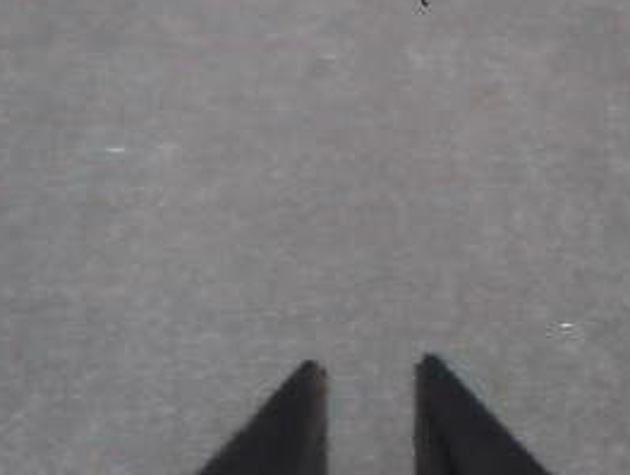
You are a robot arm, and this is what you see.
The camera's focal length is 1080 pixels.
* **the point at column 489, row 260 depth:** 33.1 centimeters.
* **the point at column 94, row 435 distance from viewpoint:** 27.7 centimeters.
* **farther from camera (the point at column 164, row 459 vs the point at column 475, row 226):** The point at column 475, row 226.
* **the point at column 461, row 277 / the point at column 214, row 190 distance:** 8.7 centimeters.
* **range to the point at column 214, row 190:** 35.7 centimeters.
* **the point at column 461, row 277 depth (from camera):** 32.4 centimeters.
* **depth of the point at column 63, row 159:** 36.9 centimeters.
